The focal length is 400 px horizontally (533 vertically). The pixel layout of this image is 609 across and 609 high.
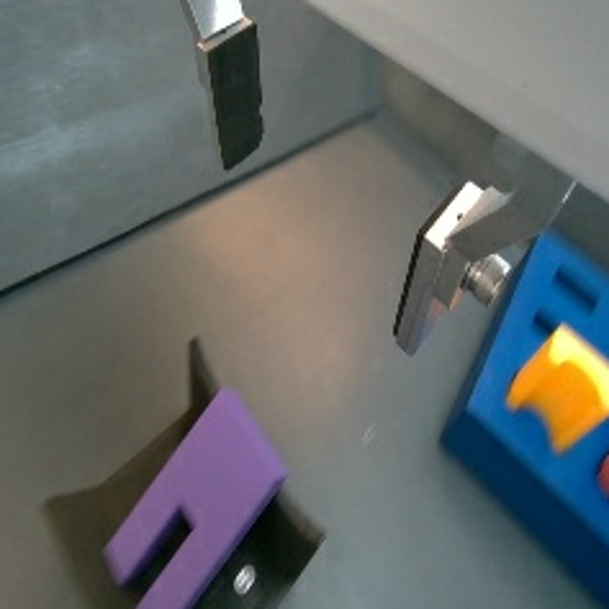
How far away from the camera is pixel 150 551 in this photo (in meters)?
0.229

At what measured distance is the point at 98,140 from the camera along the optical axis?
1.159 ft

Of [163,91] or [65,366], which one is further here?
[163,91]

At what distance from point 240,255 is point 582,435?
31.4 cm

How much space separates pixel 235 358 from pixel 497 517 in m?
0.235

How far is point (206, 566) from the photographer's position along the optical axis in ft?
0.707

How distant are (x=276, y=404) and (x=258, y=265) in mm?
114

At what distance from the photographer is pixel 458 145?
1.724 feet

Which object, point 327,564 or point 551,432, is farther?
point 551,432

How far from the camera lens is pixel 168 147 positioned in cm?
39.2

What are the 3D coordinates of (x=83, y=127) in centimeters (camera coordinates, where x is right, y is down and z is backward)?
(-19.4, -11.7, -34.6)

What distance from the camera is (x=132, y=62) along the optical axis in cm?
37.0

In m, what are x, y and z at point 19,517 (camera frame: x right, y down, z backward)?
(-0.181, 0.102, -0.250)

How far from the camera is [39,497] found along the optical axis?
0.846 feet

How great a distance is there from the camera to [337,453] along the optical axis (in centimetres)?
32.0

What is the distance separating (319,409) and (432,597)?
5.11 inches

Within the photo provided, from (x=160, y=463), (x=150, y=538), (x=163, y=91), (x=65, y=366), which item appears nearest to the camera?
(x=150, y=538)

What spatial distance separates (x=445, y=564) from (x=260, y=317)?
21.0 centimetres

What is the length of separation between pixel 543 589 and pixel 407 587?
11.1cm

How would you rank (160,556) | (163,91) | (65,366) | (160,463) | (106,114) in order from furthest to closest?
(163,91) > (106,114) > (65,366) > (160,463) > (160,556)

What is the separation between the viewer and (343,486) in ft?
1.008

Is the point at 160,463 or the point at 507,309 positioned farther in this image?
the point at 507,309

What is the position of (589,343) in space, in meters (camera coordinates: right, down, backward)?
(0.264, 0.027, -0.372)
